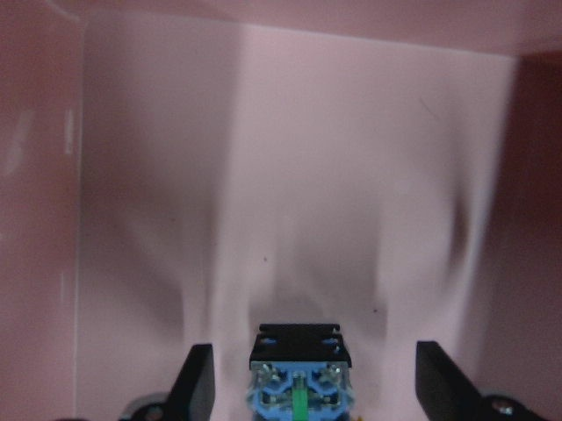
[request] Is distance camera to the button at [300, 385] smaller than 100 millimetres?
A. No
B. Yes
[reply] A
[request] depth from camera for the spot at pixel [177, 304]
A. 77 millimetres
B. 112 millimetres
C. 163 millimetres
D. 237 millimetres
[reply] C
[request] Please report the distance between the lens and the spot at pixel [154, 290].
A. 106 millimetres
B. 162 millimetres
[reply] B
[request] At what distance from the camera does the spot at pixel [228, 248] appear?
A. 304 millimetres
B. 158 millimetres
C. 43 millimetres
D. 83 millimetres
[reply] B
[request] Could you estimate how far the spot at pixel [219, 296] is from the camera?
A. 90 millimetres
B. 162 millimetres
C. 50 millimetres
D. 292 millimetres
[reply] B
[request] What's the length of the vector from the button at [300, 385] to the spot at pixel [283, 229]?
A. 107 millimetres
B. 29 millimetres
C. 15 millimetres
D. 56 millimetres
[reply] D
